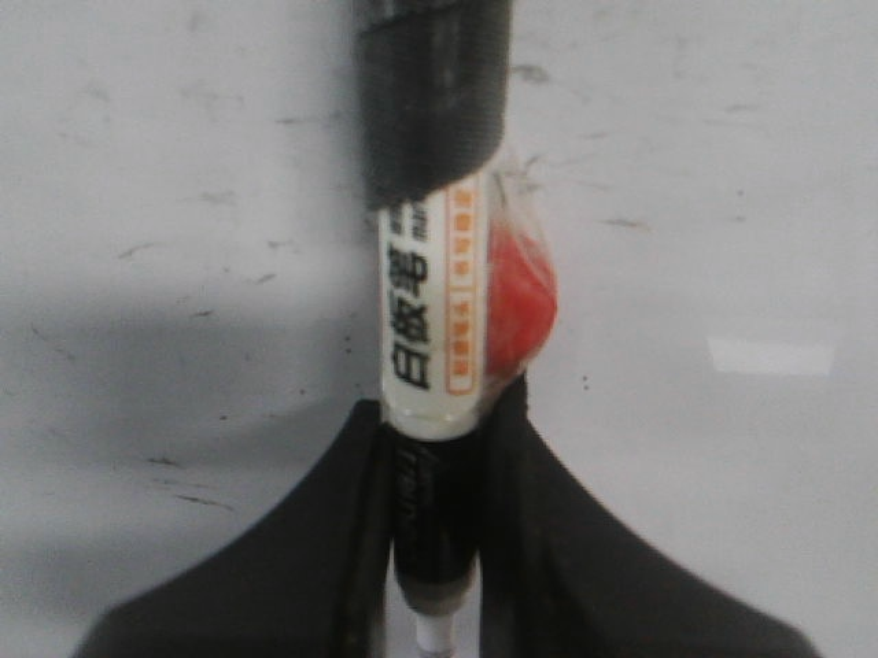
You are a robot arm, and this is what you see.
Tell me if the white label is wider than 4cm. no
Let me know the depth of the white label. about 9cm
